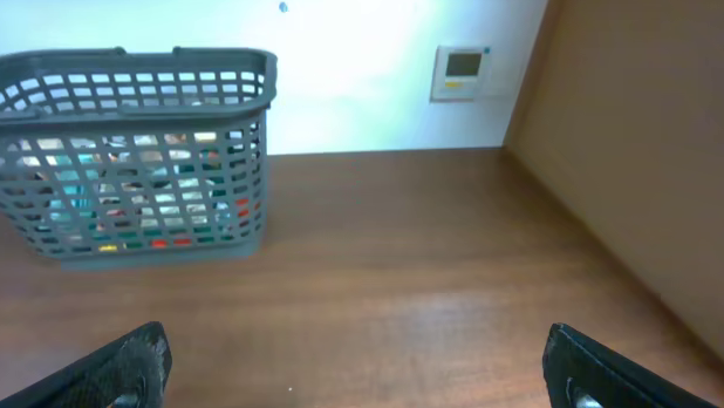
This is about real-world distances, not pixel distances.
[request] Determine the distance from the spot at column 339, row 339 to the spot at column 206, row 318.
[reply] My estimate is 192 mm.
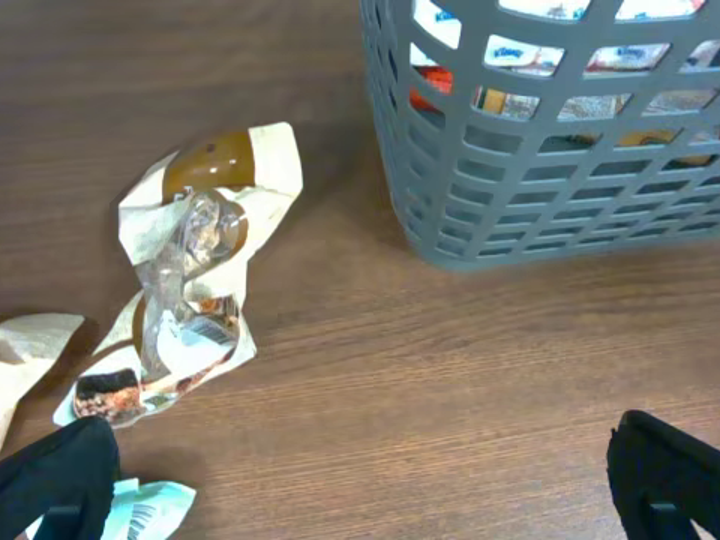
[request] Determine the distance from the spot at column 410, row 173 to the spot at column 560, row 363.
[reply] My estimate is 173 mm.
